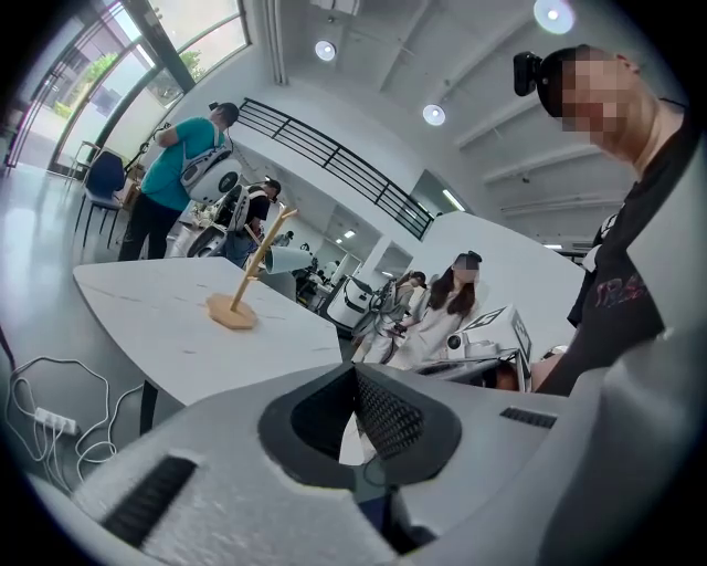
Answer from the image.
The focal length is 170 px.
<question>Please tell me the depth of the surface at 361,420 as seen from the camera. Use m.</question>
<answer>0.088</answer>
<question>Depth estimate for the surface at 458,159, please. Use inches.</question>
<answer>138.7</answer>
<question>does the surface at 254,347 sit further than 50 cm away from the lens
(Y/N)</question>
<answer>N</answer>
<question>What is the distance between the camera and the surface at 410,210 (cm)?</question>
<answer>397.5</answer>
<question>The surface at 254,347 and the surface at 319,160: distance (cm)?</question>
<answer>433.7</answer>
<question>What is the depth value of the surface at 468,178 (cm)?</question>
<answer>372.1</answer>
